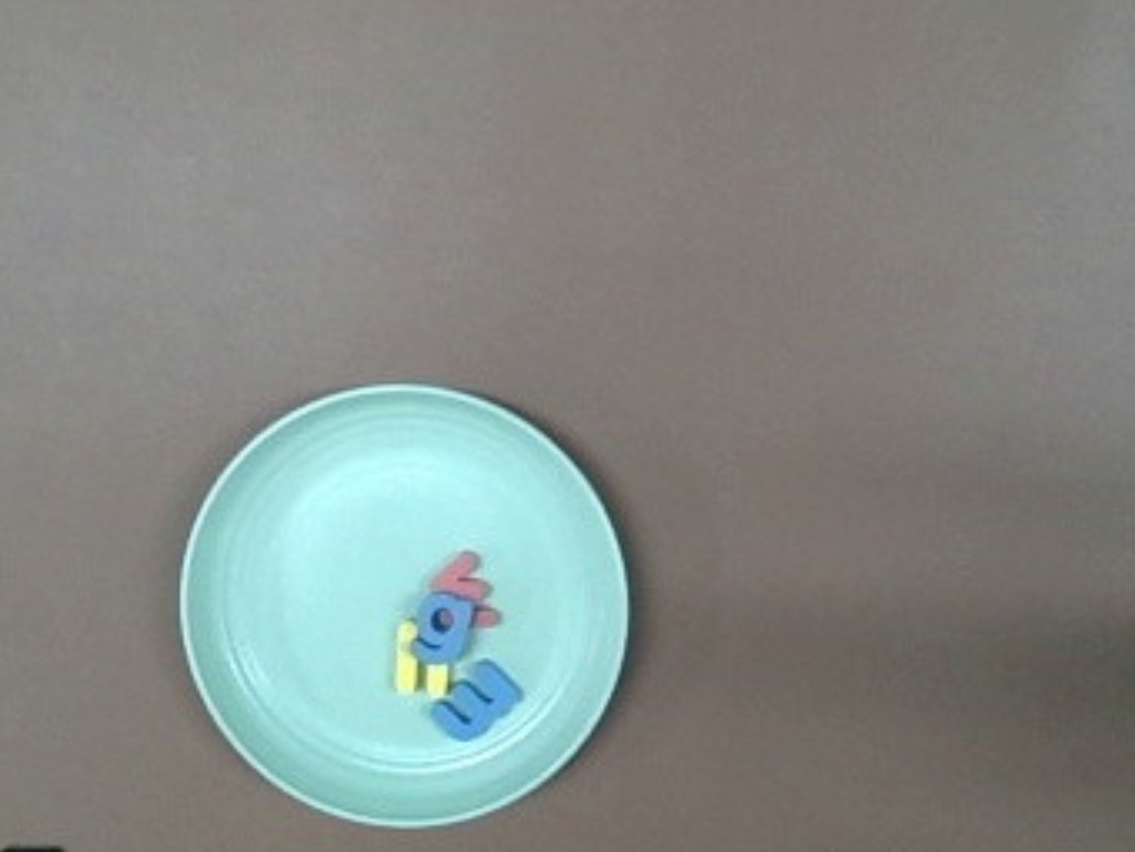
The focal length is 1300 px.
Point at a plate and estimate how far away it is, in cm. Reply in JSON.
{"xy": [335, 529], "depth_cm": 59.5}
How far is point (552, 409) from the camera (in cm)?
59.1
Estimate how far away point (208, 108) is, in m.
0.584
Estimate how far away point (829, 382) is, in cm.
58.6
